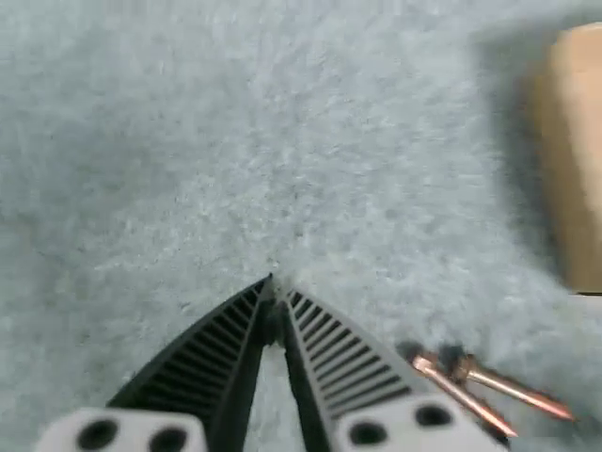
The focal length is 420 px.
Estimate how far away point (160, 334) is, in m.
0.305
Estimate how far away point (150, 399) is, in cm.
8.4
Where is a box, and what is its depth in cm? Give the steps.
Position in the image: (579, 160)
Edges: (565, 30), (565, 282)
Span in pixels = 282 - 30 = 252 px
Actual span ≈ 15.1 cm
Depth = focal length * actual span / span in pixels = 420 * 15.1 / 252 = 25.2 cm
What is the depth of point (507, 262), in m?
0.278
